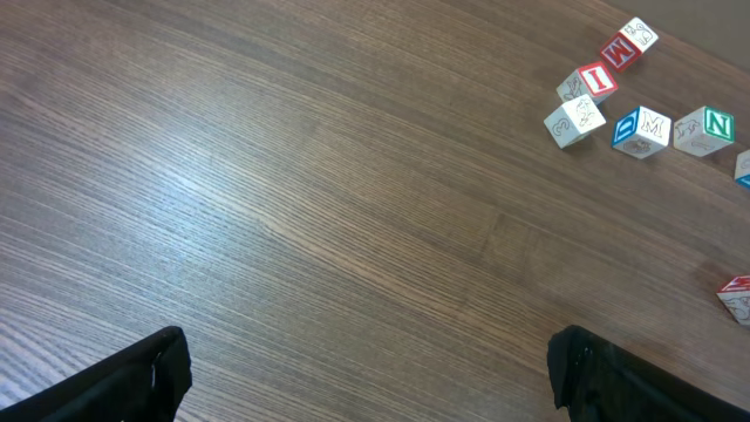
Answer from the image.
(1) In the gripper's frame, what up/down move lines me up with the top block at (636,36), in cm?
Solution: up by 6.4
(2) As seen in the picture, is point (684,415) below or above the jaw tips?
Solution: below
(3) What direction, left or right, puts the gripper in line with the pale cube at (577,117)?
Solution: right
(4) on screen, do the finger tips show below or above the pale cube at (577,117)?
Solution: below
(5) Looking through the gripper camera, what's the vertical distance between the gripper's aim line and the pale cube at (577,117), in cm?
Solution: up by 0.4
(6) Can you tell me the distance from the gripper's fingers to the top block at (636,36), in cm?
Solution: 41.0
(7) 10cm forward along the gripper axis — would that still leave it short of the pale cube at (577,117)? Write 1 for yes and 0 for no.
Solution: 1
